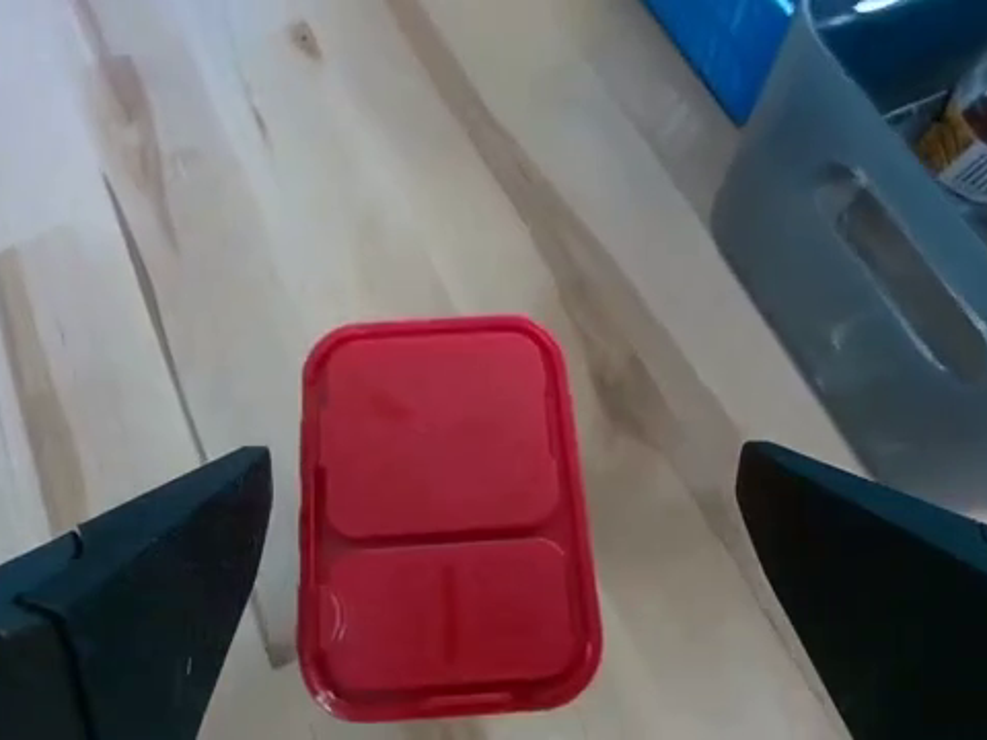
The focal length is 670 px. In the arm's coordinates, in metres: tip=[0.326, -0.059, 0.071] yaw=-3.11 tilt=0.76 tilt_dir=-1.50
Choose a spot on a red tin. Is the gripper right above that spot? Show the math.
Red tin: pixel (447, 514)
Going straight down, the gripper lands at: (523, 482)
Gap right in the picture ≈ -0.012 m
Gap up in the picture ≈ -0.006 m
Picture right, in the arm's axes = (cos(yaw), sin(yaw)) = (cos(-3.11), sin(-3.11)) = (-1.000, -0.032)
Picture up, in the arm's axes = (-sin(yaw), cos(yaw)) = (0.032, -1.000)
Move = gap right · picture right + gap up · picture up = -0.012 · (-1.000, -0.032) + (-0.006) · (0.032, -1.000) = (0.012, 0.006) m
Target = tip + move = (0.326, -0.059) + (0.012, 0.006) = (0.338, -0.053) m
Distance to move = √(0.012² + 0.006²) = 0.013 m
Lined up (within 0.02 m)? 0.013 < 0.02, so yes
